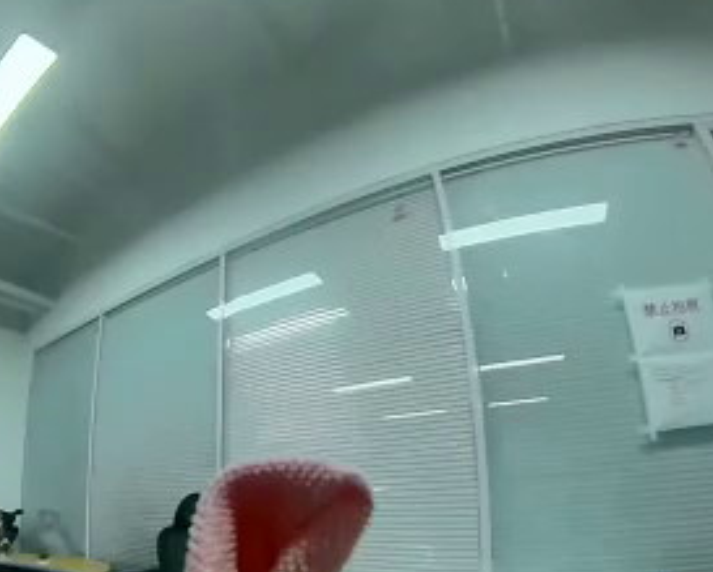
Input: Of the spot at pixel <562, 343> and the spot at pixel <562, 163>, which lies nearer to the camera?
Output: spot at pixel <562, 343>
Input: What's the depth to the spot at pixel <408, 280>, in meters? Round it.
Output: 1.6
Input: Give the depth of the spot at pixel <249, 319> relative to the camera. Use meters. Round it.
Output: 1.8
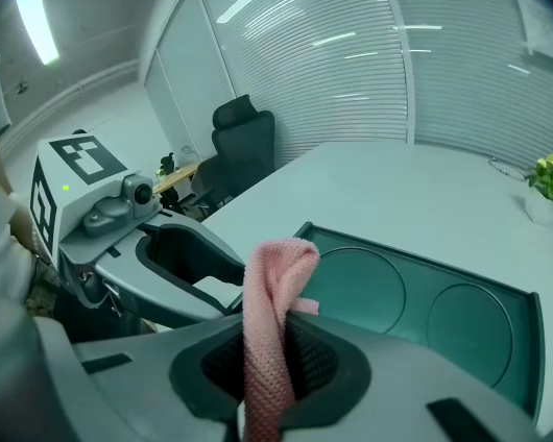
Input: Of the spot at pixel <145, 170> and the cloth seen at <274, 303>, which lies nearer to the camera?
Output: cloth seen at <274, 303>
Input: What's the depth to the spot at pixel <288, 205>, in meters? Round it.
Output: 0.4
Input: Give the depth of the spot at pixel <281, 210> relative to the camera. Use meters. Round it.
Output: 0.4
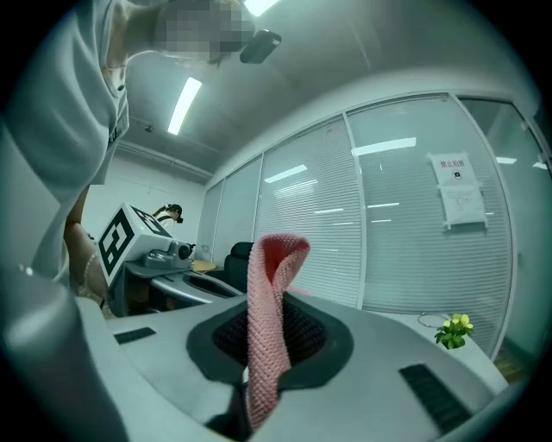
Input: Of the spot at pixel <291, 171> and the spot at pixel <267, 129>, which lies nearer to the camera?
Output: spot at pixel <291, 171>
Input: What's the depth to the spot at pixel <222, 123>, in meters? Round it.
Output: 2.0
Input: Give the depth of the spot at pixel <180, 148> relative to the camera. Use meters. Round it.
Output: 2.4
